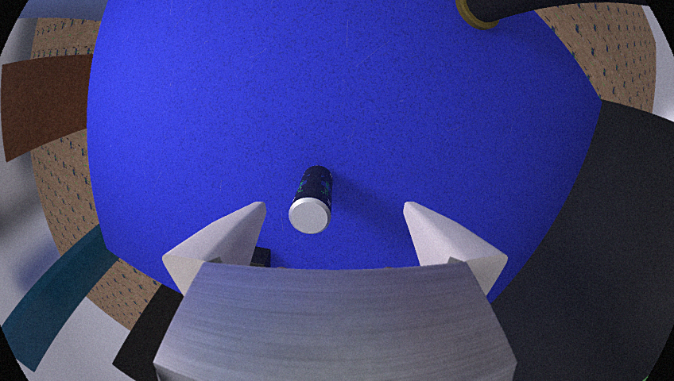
- the can near [312, 201] z distance from camera: 266 millimetres
- depth at the spot at [177, 165]: 382 millimetres
- the spot at [581, 195] observed depth: 363 millimetres
- camera depth of the spot at [445, 56]: 304 millimetres
- the spot at [359, 224] depth estimate: 435 millimetres
- the spot at [185, 95] z-depth: 327 millimetres
- the spot at [103, 206] camera distance: 428 millimetres
- the spot at [243, 115] depth (from camera): 348 millimetres
